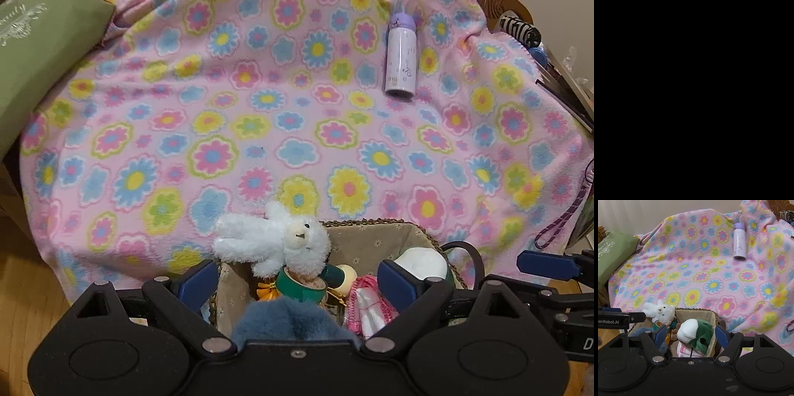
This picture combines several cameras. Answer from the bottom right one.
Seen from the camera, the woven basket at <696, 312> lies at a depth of 0.32 m.
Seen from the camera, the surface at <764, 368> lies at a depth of 0.04 m.
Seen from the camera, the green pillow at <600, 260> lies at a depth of 0.43 m.
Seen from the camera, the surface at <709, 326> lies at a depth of 0.24 m.
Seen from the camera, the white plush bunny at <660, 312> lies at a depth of 0.30 m.
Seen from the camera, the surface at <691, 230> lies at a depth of 0.52 m.
